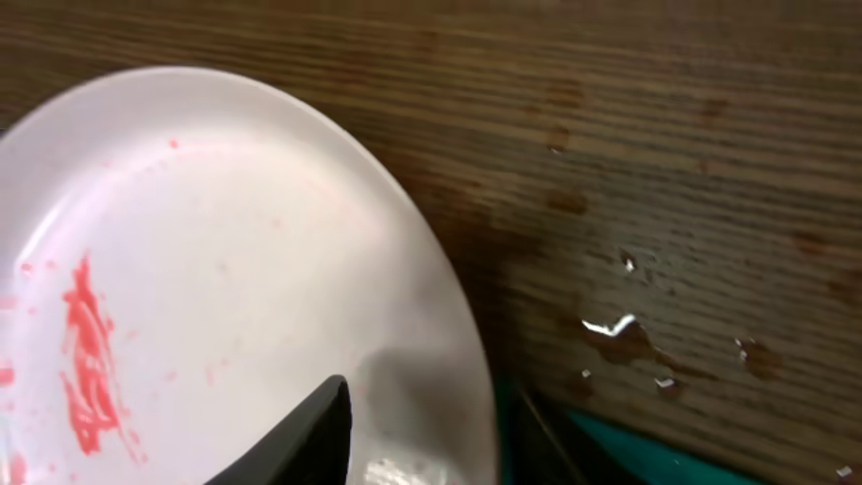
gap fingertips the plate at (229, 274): 3.1 inches
